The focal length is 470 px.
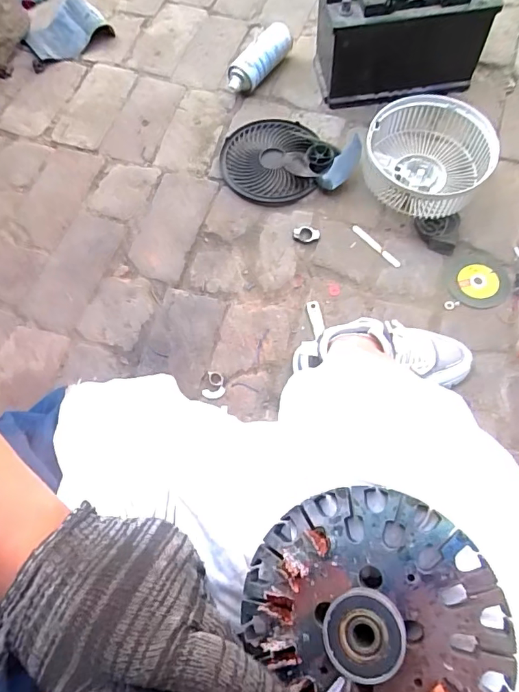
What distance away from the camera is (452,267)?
82.0 cm

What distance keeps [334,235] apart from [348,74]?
0.321 metres

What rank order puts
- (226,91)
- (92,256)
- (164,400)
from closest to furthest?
(164,400) → (92,256) → (226,91)

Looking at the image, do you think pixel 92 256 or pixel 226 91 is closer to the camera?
pixel 92 256

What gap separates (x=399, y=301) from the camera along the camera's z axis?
0.809m

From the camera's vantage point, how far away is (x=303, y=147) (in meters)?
0.909

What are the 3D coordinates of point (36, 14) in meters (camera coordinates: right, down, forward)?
(-0.541, -0.804, 1.148)

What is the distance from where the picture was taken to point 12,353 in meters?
0.830

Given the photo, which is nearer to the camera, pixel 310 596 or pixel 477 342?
pixel 310 596

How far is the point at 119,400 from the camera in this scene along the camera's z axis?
40.3 cm

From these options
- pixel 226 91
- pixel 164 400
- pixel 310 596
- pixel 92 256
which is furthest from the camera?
pixel 226 91

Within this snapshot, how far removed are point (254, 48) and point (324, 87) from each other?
16.3 cm

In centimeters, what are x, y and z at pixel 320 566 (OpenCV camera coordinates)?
(3.5, 12.6, 27.1)

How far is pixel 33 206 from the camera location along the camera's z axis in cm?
94.8

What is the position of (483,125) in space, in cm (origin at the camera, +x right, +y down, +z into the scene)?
(37.9, -37.2, 79.9)

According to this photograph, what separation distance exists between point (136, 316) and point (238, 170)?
13.90 inches

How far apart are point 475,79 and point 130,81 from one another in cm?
72.4

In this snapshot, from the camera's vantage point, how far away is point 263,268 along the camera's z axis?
851 mm

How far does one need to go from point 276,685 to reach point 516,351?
677 millimetres

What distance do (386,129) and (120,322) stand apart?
59.7cm

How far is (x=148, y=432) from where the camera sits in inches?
16.32

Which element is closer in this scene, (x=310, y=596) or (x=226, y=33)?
(x=310, y=596)

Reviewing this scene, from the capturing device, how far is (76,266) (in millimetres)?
869
